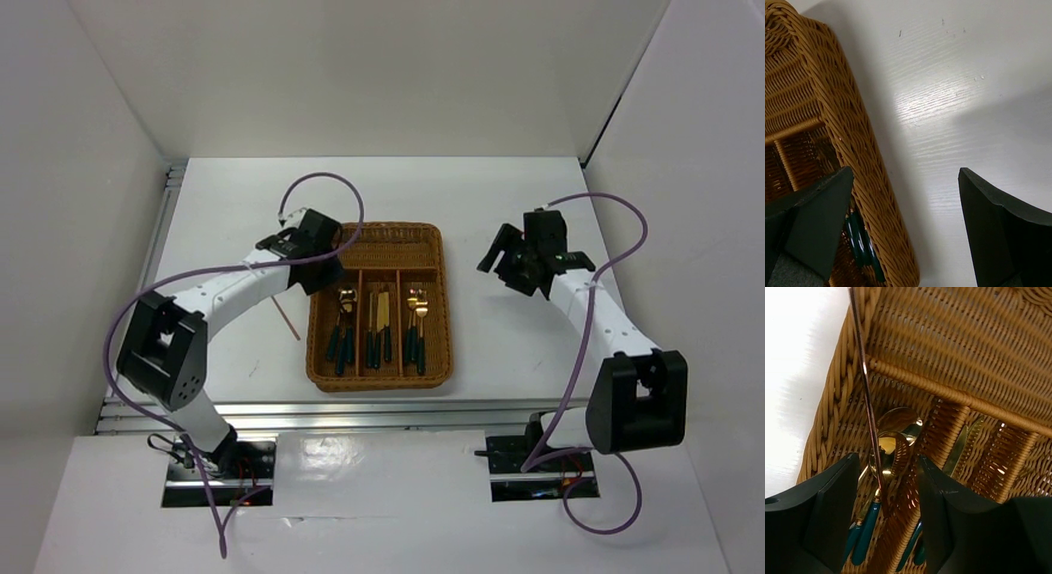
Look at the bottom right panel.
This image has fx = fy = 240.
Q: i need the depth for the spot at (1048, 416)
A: From the look of it, the spot at (1048, 416) is 29.5 cm from the camera.
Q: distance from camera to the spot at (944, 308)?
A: The estimated depth of the spot at (944, 308) from the camera is 20.8 cm.
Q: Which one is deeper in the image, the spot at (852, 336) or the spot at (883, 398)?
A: When the spot at (883, 398) and the spot at (852, 336) are compared by camera distance, the farther is the spot at (883, 398).
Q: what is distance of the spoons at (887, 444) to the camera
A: The z-distance from the camera to the spoons at (887, 444) is 22.4 cm.
